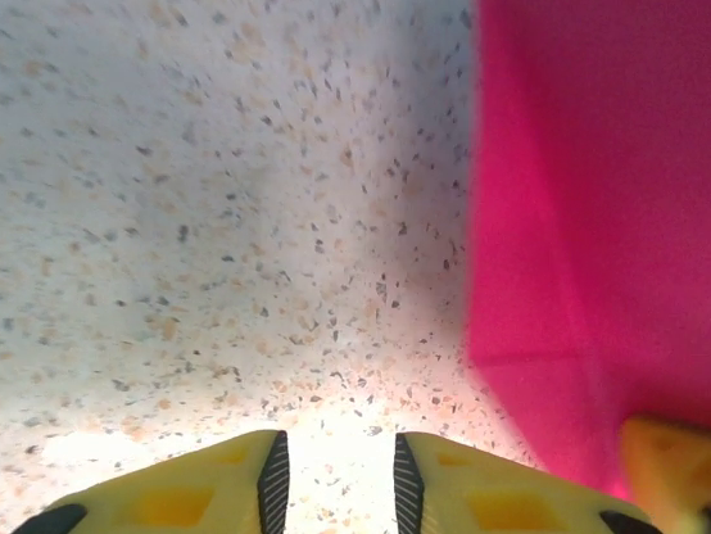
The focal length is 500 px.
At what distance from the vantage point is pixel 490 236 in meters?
0.148

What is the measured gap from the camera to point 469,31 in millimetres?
141

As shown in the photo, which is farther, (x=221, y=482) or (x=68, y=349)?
(x=68, y=349)

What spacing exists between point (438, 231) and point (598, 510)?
0.092 m

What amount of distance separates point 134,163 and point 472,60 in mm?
96

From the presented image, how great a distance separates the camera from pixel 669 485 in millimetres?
107

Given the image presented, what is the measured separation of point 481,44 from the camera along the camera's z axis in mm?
142

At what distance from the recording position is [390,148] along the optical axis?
0.453 feet

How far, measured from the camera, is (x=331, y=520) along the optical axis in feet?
0.473

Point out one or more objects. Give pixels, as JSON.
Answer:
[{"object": "paper", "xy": [605, 195]}]

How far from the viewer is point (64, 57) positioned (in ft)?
0.370

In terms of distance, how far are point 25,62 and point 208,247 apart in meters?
0.059

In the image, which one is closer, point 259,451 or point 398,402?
point 259,451

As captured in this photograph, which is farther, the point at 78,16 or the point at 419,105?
the point at 419,105

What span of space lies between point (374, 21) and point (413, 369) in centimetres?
9.7

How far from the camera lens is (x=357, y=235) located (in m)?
0.138

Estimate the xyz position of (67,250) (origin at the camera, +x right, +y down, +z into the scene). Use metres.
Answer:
(-0.070, -0.004, 0.117)

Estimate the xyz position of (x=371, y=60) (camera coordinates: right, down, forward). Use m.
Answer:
(0.004, -0.055, 0.134)
